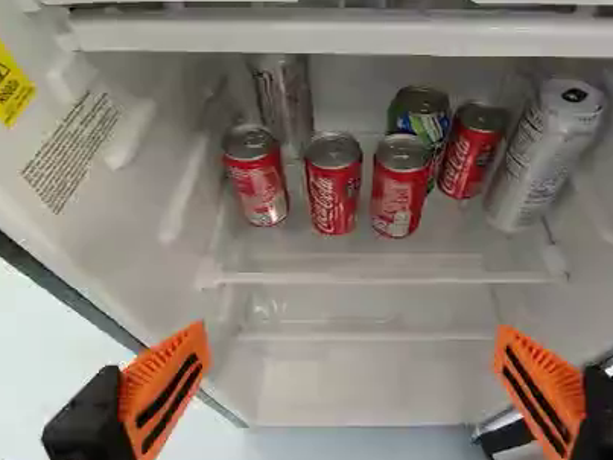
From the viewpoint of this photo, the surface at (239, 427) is 64 centimetres away.
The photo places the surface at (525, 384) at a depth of 14 centimetres.
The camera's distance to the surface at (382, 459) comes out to 60 centimetres.
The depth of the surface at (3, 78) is 19 centimetres.
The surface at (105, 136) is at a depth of 26 centimetres.
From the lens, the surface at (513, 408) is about 50 centimetres away.
